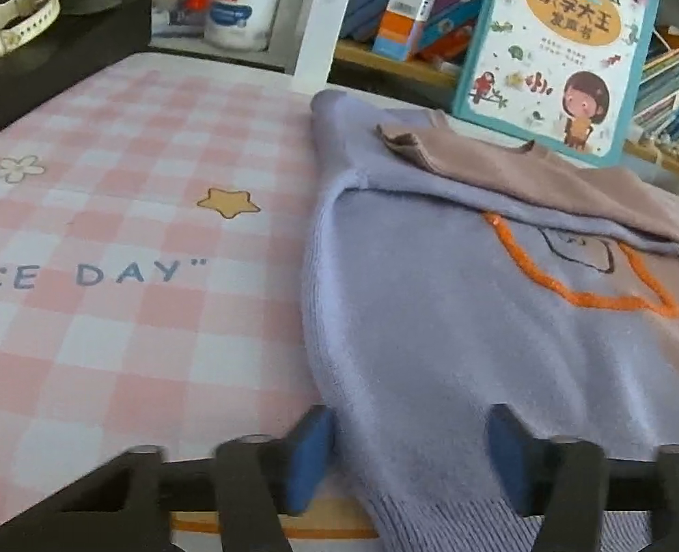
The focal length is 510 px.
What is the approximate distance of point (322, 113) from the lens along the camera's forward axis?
1.321ft

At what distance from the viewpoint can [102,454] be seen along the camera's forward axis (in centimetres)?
14.3

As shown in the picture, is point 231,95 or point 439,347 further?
point 231,95

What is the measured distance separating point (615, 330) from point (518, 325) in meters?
0.066

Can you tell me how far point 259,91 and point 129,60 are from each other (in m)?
0.165

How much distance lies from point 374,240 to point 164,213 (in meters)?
0.115

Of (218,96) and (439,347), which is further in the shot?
(218,96)

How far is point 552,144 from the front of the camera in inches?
23.37

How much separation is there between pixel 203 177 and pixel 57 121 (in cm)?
14.7

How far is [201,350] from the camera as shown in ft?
0.627

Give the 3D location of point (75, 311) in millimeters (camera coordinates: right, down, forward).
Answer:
(-109, 14, 190)

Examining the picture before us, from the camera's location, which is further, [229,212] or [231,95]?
[231,95]

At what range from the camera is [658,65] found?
61.3cm

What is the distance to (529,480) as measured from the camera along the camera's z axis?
91 mm

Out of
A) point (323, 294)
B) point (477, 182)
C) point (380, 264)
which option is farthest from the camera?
point (477, 182)

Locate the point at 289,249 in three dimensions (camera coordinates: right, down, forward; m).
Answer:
(-0.026, -0.013, 0.262)

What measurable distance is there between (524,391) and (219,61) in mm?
555

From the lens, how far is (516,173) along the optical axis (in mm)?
393

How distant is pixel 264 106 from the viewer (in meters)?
0.447

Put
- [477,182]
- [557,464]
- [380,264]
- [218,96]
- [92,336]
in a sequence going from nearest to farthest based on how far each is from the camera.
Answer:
[557,464]
[92,336]
[380,264]
[477,182]
[218,96]

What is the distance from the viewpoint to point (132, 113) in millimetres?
369

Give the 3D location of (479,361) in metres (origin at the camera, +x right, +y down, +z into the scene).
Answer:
(0.059, 0.036, 0.210)

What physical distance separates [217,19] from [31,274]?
1.661 ft
